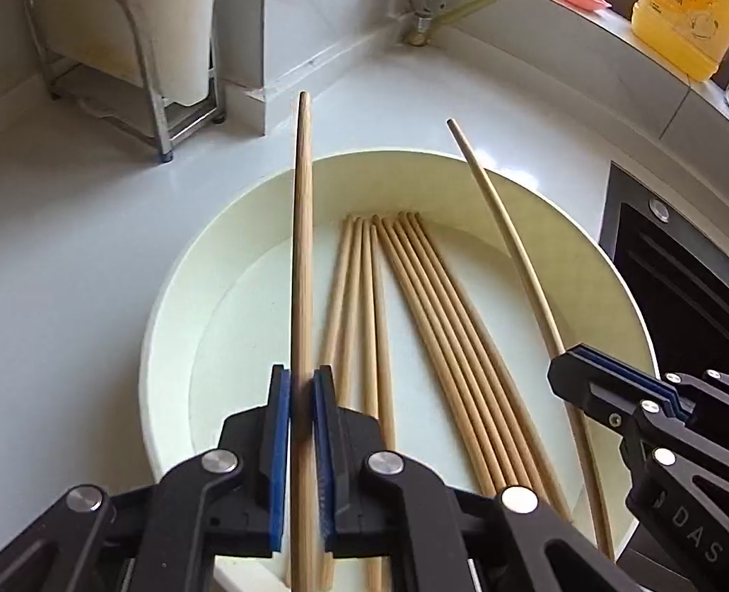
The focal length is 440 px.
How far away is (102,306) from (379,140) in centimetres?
29.1

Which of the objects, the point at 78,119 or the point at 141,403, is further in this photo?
the point at 78,119

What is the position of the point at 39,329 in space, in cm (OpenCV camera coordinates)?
(-22.9, 2.8, 24.5)

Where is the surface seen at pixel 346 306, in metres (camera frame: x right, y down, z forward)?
(-0.011, 0.006, 0.272)

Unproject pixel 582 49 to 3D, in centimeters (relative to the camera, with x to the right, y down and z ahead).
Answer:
(29.4, -30.4, 44.1)

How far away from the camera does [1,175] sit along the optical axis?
0.304m

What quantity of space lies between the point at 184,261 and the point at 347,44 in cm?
35.4

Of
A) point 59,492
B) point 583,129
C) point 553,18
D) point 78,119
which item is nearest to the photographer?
point 59,492

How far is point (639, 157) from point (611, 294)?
36.8cm

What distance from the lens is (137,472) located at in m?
0.218

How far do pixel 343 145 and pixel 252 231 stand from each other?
177mm

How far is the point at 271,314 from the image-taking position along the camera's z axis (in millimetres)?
260

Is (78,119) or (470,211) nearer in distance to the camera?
(470,211)

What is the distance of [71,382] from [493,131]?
0.471m

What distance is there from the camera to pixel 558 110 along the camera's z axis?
513 millimetres

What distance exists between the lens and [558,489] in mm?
229

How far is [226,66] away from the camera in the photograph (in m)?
0.341

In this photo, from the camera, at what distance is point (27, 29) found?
11.36 inches

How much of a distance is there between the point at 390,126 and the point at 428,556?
1.375ft

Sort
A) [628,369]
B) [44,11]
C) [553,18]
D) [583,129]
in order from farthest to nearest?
[583,129] → [553,18] → [44,11] → [628,369]

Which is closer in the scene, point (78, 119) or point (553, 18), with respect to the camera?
point (78, 119)

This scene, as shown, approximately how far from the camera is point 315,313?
26.7cm

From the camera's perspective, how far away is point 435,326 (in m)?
0.271
